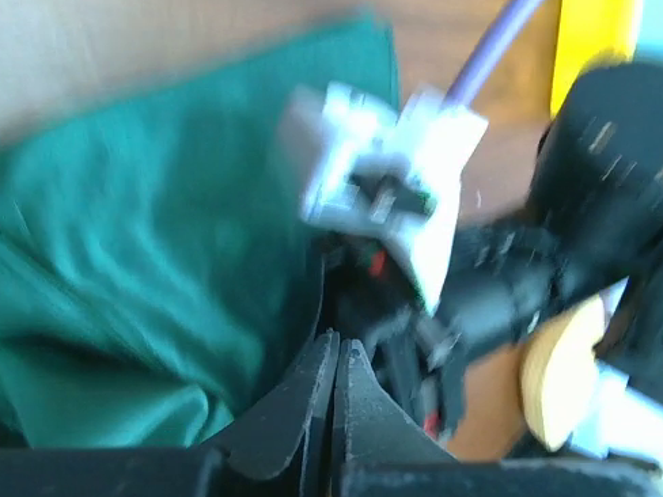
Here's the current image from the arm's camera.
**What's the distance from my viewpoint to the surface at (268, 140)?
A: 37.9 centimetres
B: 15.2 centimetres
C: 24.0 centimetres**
C

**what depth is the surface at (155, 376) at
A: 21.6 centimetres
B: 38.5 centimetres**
A

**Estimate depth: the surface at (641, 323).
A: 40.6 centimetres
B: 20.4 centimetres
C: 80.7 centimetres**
B

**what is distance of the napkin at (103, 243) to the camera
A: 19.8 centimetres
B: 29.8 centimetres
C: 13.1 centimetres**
A

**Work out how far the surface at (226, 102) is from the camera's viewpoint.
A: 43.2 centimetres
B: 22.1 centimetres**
B

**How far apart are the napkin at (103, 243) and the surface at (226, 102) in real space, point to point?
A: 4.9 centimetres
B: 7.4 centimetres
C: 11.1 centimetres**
B

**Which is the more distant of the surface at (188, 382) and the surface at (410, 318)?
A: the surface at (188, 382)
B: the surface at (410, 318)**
A

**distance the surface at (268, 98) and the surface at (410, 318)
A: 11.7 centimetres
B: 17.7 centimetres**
A

